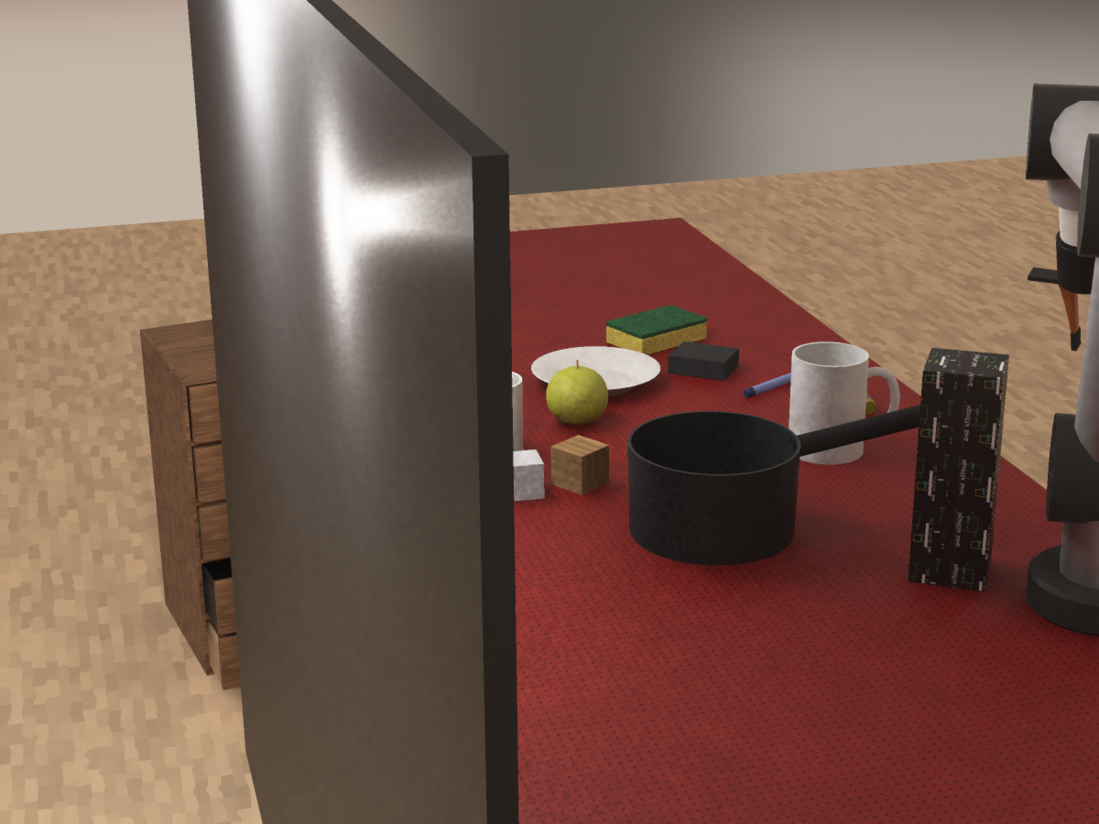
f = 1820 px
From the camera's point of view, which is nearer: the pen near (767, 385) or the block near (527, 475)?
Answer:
The block.
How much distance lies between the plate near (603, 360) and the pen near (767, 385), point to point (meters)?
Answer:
Around 0.21 metres.
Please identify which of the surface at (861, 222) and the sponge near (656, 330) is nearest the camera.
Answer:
The sponge near (656, 330).
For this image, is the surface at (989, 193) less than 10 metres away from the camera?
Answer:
Yes.
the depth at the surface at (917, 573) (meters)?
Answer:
Around 1.71 metres.
